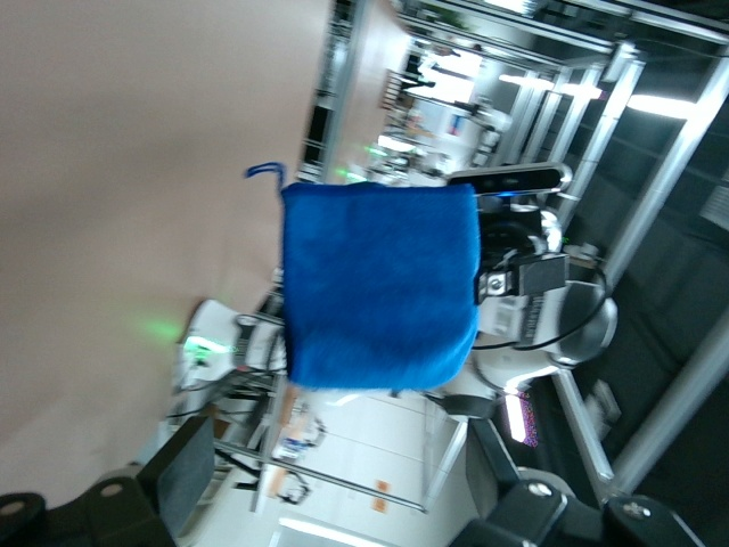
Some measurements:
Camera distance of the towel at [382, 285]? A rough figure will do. about 8 inches
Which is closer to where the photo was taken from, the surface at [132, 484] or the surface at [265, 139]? the surface at [132, 484]
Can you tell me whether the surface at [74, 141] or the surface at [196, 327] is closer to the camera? the surface at [74, 141]
